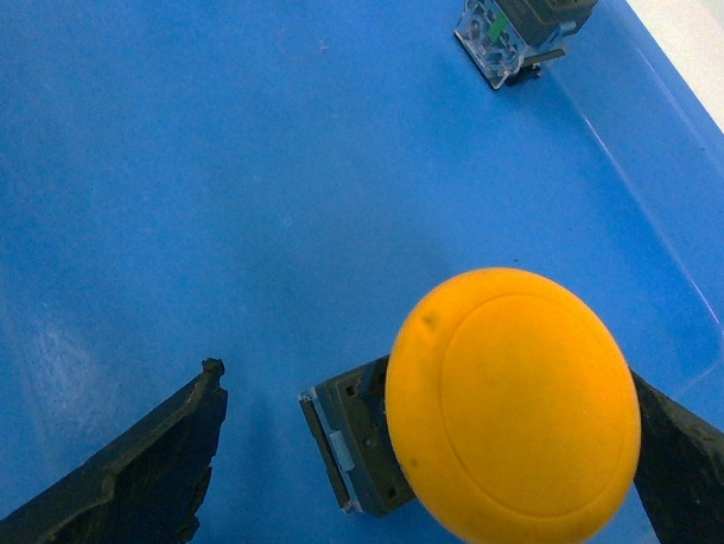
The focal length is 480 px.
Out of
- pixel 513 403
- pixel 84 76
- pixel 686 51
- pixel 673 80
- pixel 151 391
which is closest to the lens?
pixel 513 403

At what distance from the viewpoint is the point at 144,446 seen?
7.3cm

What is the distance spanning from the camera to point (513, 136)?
0.184m

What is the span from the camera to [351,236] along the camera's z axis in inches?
5.82

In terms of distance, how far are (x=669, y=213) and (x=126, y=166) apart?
0.633ft

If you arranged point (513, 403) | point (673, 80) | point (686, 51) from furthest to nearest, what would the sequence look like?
point (686, 51), point (673, 80), point (513, 403)

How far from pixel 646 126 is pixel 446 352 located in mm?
171

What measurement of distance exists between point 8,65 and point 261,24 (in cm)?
7.9

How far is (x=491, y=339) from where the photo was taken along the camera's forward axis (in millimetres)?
63

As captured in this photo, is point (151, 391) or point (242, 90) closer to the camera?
point (151, 391)

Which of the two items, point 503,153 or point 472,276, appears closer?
point 472,276

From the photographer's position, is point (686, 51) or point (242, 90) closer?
point (242, 90)

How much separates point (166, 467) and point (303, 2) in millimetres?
169

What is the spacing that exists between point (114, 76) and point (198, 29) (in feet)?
0.112

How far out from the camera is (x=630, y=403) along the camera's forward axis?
6.7 cm

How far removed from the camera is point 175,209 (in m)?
0.136

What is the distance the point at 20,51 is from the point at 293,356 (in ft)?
0.395

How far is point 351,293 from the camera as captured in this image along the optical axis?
14.1 centimetres

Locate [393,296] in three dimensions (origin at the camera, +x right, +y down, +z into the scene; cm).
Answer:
(1.0, 0.7, 14.4)

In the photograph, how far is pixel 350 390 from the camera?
9.4cm

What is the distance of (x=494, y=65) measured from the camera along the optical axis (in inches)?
7.22

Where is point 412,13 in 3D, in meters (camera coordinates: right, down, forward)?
(0.021, -0.107, 0.195)

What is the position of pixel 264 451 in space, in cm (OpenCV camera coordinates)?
(-2.5, 4.5, 11.8)
